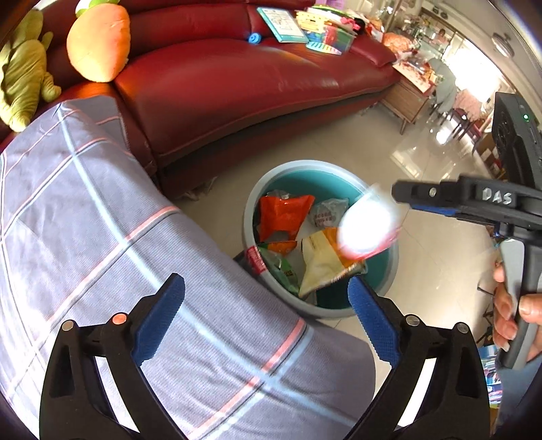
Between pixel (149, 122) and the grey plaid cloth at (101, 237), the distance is 30.7 centimetres.
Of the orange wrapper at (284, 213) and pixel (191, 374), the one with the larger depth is the orange wrapper at (284, 213).
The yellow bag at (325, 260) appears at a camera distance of 24.6 centimetres.
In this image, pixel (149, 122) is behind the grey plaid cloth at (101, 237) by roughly 20.2 centimetres.
